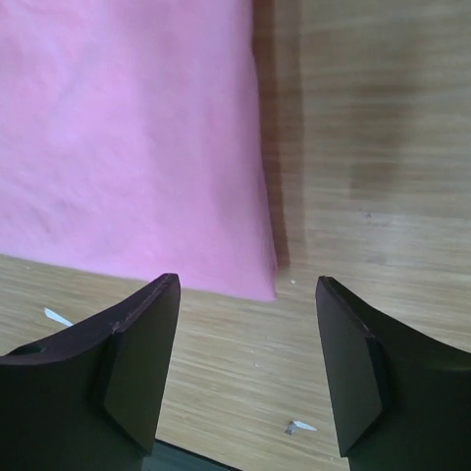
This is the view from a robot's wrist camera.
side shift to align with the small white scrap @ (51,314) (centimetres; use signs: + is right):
-17.8
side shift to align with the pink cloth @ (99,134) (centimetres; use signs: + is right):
-7.9
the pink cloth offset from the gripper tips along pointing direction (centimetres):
8.8
